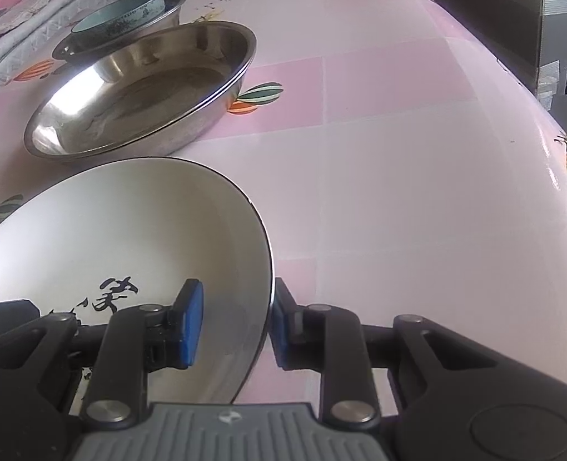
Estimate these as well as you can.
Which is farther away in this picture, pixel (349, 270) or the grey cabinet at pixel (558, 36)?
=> The grey cabinet at pixel (558, 36) is farther.
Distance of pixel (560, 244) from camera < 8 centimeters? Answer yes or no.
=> no
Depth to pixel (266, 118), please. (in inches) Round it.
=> 11 inches, roughly.
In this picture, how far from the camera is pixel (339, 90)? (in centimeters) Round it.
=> Its depth is about 28 centimeters.
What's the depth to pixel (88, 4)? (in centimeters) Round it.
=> I'd estimate 112 centimeters.
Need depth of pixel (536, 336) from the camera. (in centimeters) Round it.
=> It's about 14 centimeters away.
